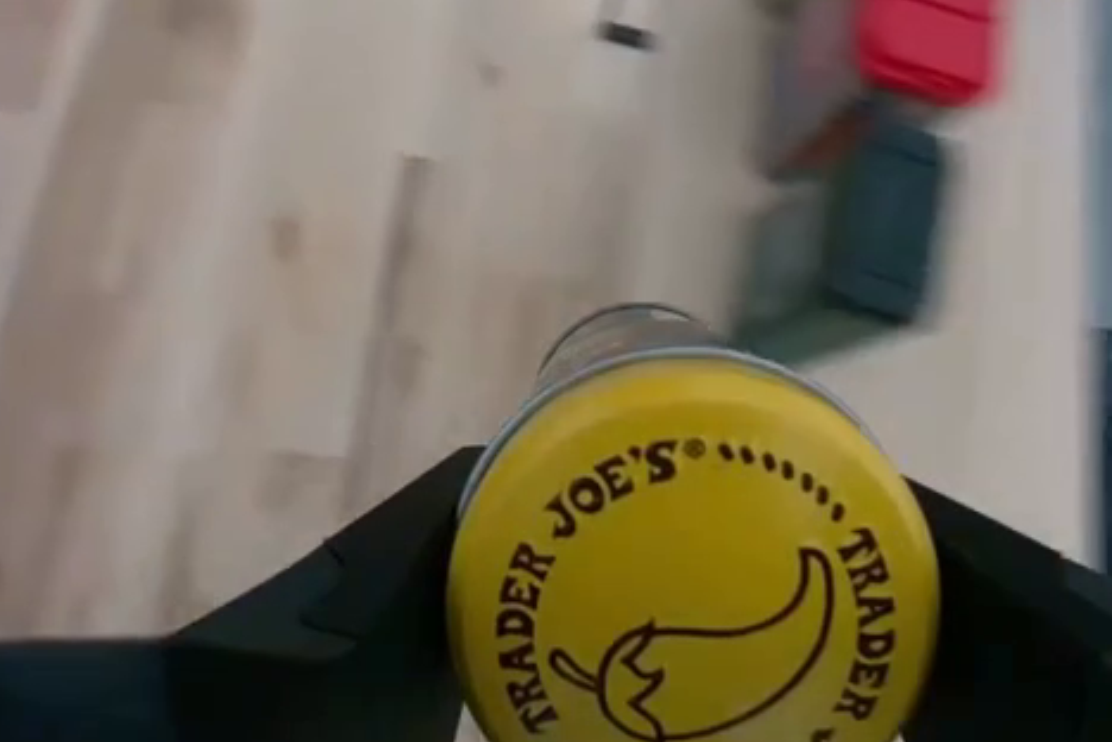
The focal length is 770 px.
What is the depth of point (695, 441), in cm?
7.3
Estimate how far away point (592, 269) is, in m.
0.43
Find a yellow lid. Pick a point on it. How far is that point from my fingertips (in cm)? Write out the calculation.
Where the fingertips would meet: at (674, 487), depth ≈ 10.9 cm
Yellow lid: at (692, 588), depth ≈ 7.3 cm
Forward = object depth − fingertip depth = 7.3 − 10.9 = -3.6 cm
Right of the fingertips ≈ -0.2 cm
Down from the fingertips ≈ 0.4 cm
Straight-line distance = √(forward² + right² + down²) = √((-3.6)² + (-0.2)² + 0.4²) = 3.6 cm
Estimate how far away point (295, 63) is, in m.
0.41
